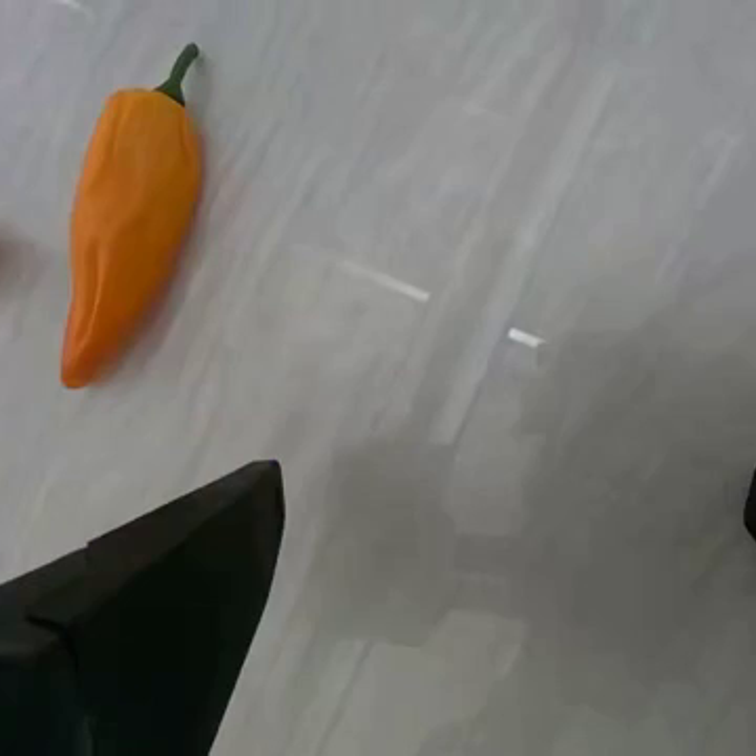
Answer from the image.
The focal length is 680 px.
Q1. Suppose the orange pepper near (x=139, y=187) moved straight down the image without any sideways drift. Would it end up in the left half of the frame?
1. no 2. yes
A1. 2. yes

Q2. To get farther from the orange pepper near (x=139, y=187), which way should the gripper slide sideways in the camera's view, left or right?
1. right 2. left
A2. 1. right

